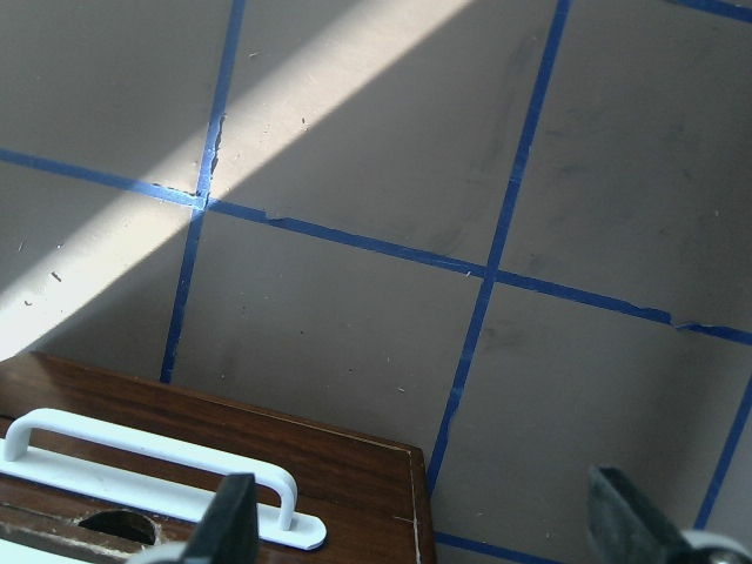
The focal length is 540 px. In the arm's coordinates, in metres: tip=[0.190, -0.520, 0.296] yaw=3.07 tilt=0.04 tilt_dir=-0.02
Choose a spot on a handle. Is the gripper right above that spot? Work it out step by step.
Handle: pixel (113, 435)
Where the gripper would land: (407, 318)
Gap right in the image ≈ -0.167 m
Gap up in the image ≈ -0.037 m
Image right, in the arm's axes = (cos(yaw), sin(yaw)) = (cos(3.07), sin(3.07)) = (-0.997, 0.072)
Image up, in the arm's axes = (-sin(yaw), cos(yaw)) = (-0.072, -0.997)
Move = gap right × image right + gap up × image up = -0.167 × (-0.997, 0.072) + (-0.037) × (-0.072, -0.997) = (0.169, 0.025) m
Target = tip + move = (0.190, -0.520) + (0.169, 0.025) = (0.359, -0.495) m
Length of the move = √(0.169² + 0.025²) = 0.171 m
Lined up (within 0.02 m)? 0.171 ≥ 0.02, so no
